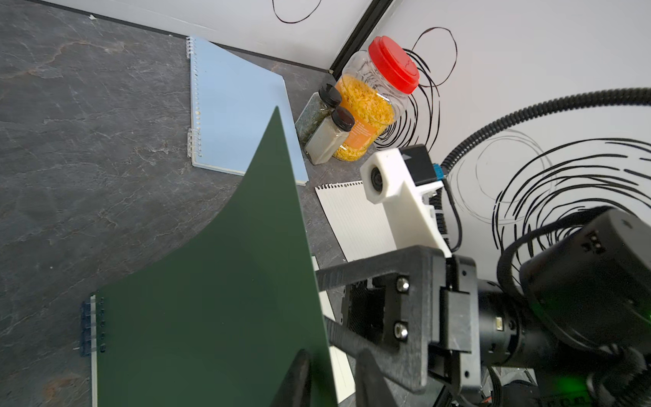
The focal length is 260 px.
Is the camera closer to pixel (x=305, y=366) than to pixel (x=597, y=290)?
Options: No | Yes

Yes

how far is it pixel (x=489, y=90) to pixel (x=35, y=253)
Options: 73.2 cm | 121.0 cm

73.2 cm

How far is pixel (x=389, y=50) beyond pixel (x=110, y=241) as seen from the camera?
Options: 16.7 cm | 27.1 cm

16.7 cm

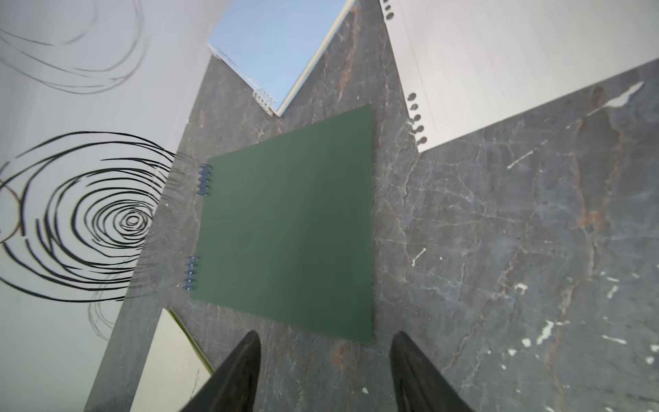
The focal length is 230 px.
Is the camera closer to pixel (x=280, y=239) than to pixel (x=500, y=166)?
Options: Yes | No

No

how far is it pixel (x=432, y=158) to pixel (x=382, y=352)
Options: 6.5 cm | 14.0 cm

14.0 cm

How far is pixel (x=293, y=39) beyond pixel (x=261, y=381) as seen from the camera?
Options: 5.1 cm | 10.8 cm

5.1 cm

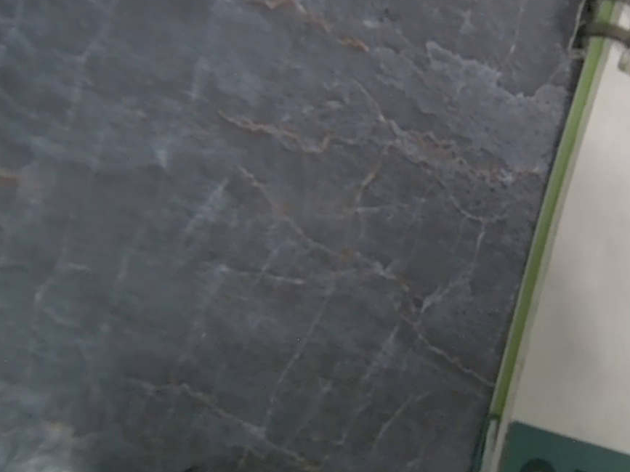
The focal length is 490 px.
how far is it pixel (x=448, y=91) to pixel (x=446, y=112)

0.5 cm

